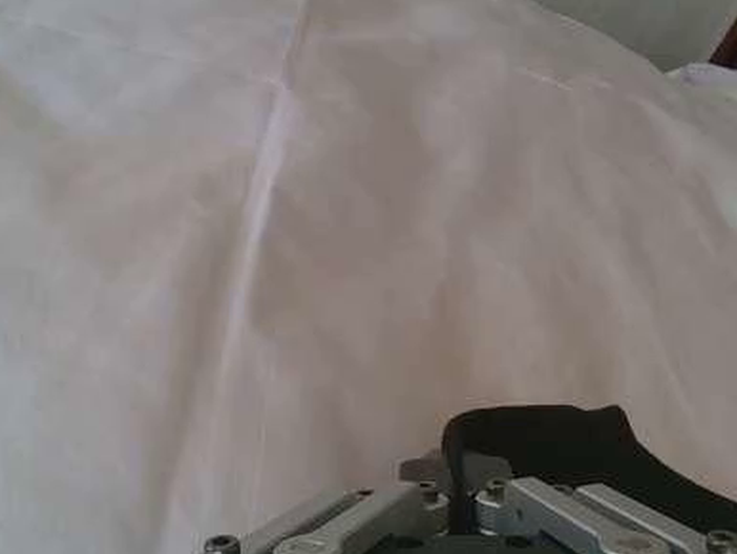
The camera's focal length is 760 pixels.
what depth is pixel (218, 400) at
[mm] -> I'd estimate 220 mm.
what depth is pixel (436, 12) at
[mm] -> I'd estimate 732 mm.
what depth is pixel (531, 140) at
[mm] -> I'd estimate 547 mm.
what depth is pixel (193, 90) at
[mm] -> I'd estimate 388 mm.
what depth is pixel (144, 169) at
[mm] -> I'd estimate 314 mm.
